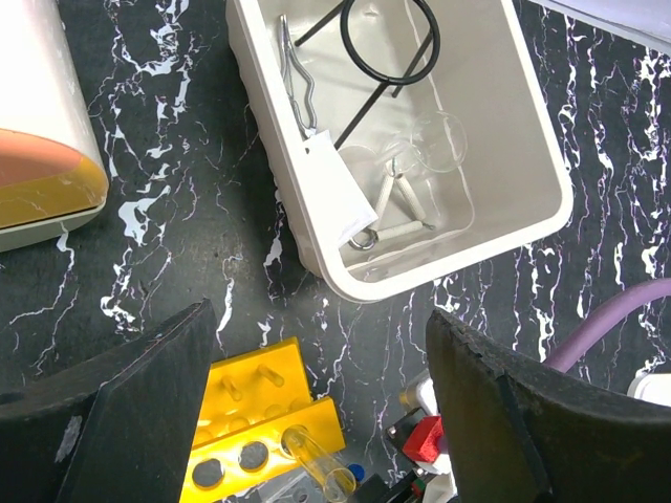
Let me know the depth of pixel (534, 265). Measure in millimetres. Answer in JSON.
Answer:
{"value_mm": 521}
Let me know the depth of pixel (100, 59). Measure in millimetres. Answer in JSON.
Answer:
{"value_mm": 389}
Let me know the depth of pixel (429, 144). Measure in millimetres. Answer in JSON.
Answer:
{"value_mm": 467}
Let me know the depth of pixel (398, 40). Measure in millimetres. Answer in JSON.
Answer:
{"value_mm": 467}
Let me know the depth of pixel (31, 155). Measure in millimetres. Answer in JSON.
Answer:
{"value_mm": 189}
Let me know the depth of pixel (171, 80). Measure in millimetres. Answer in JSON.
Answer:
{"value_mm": 408}
